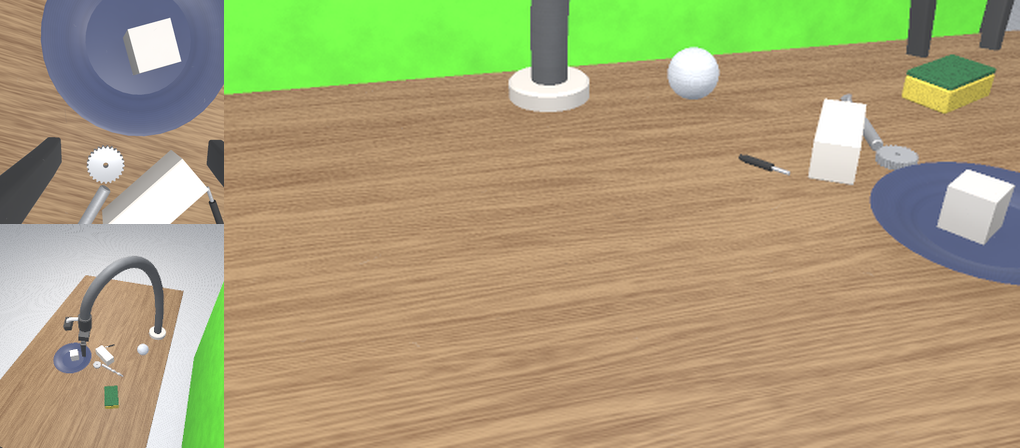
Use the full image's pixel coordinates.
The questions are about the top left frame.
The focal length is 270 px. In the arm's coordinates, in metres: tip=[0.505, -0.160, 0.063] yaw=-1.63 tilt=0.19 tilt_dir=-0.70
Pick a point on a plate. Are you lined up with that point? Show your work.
Plate: at (106, 69)
Going straight down, the gripper lands at: (117, 126)
Gap right in the picture ≈ -0.011 m
Gap up in the picture ≈ 0.056 m
Picture right, in the arm's axes = (cos(yaw), sin(yaw)) = (cos(-1.63), sin(-1.63)) = (-0.059, -0.998)
Picture up, in the arm's axes = (-sin(yaw), cos(yaw)) = (0.998, -0.059)
Move = gap right × picture right + gap up × picture up = -0.011 × (-0.059, -0.998) + 0.056 × (0.998, -0.059) = (0.057, 0.008) m
Target = tip + move = (0.505, -0.160) + (0.057, 0.008) = (0.562, -0.152) m
Distance to move = √(0.057² + 0.008²) = 0.058 m
Lined up (within 0.02 m)? 0.058 ≥ 0.02, so no
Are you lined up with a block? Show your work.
Block: at (157, 194)
Going straight down, the gripper lands at: (117, 126)
Gap right in the picture ≈ 0.036 m
Gap up in the picture ≈ -0.062 m
Picture right, in the arm's axes = (cos(yaw), sin(yaw)) = (cos(-1.63), sin(-1.63)) = (-0.059, -0.998)
Picture up, in the arm's axes = (-sin(yaw), cos(yaw)) = (0.998, -0.059)
Move = gap right × picture right + gap up × picture up = 0.036 × (-0.059, -0.998) + (-0.062) × (0.998, -0.059) = (-0.064, -0.032) m
Target = tip + move = (0.505, -0.160) + (-0.064, -0.032) = (0.441, -0.192) m
Distance to move = √((-0.064)² + (-0.032)²) = 0.072 m
Lined up (within 0.02 m)? 0.072 ≥ 0.02, so no
